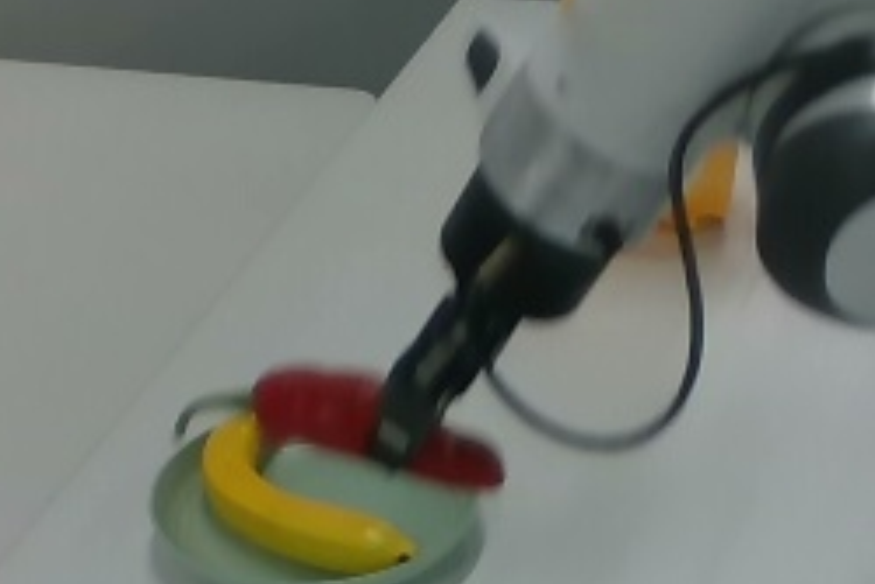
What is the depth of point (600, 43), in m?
0.865
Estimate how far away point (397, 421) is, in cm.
101.2
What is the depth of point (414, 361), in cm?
96.8
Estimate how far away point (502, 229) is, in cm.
93.9
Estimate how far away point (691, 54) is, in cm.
84.9
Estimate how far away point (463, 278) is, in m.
0.962
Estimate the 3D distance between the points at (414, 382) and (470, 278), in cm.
5.3
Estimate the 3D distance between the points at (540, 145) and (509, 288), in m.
0.076
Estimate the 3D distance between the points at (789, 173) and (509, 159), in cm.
13.3
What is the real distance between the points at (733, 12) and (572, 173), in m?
0.099
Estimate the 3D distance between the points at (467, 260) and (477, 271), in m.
0.007
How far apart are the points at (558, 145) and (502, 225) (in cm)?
5.4
